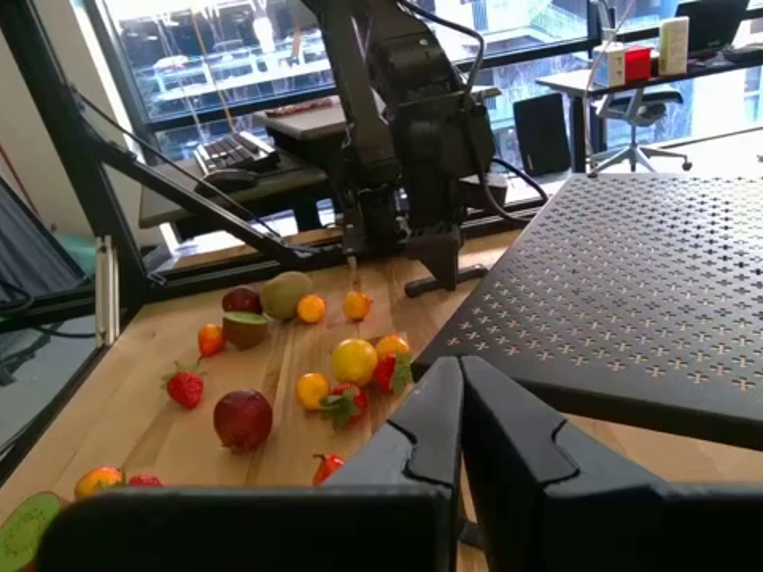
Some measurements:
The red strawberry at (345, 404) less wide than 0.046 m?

yes

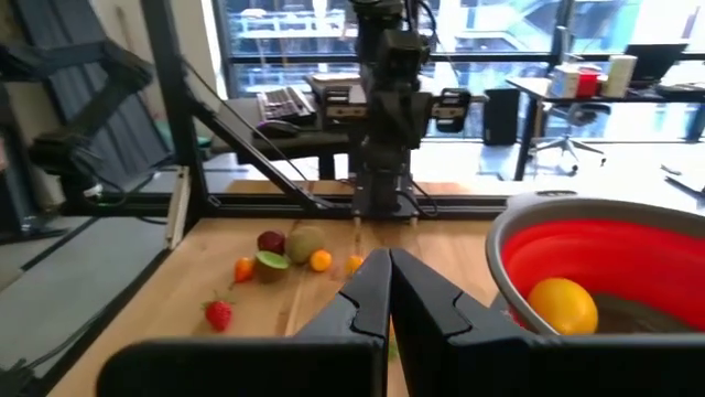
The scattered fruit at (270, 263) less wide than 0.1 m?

yes

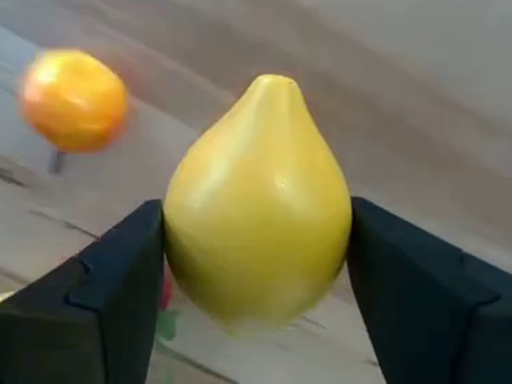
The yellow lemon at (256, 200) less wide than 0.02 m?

no

